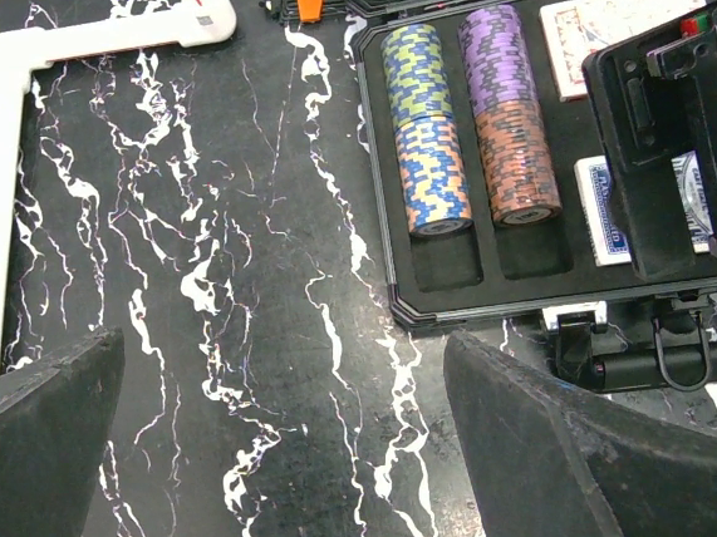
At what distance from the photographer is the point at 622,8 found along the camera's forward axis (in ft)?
1.171

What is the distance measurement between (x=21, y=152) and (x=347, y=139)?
288 mm

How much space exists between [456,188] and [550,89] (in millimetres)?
91

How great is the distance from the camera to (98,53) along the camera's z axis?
443 millimetres

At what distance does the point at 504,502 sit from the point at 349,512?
28.5 centimetres

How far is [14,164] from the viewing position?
43.0cm

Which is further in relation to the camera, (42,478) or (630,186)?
(630,186)

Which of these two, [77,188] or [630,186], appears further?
[77,188]

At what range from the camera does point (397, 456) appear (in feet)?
1.229

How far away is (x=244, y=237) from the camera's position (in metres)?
0.414

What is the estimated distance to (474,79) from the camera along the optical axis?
1.171ft

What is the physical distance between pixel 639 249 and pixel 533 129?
12.2 centimetres

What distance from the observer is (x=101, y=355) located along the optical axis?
0.125 m

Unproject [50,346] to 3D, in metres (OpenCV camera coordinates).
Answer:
(-0.249, 0.064, 0.410)

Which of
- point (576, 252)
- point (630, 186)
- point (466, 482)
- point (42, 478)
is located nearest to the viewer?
point (42, 478)

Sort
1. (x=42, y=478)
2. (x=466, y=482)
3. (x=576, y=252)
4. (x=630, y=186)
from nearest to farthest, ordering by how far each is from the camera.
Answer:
(x=42, y=478) < (x=630, y=186) < (x=576, y=252) < (x=466, y=482)

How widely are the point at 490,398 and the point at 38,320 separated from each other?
1.361 ft

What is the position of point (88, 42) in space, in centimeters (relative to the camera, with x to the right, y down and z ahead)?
(-22.9, -19.3, 43.7)

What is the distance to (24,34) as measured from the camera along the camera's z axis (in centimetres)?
43.9

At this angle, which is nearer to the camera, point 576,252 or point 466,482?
point 576,252

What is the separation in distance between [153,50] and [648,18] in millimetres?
367

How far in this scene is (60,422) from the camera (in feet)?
0.336

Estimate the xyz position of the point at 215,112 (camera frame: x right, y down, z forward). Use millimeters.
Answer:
(-118, -128, 436)
